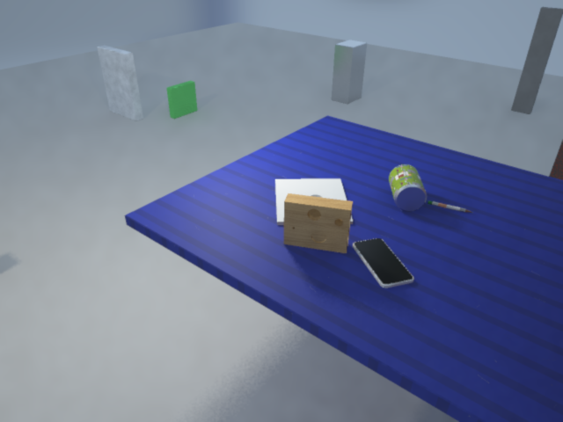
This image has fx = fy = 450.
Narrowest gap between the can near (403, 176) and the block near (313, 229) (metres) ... 0.18
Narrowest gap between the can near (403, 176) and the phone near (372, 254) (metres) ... 0.13
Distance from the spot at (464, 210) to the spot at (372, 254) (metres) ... 0.30
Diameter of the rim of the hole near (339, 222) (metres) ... 0.02
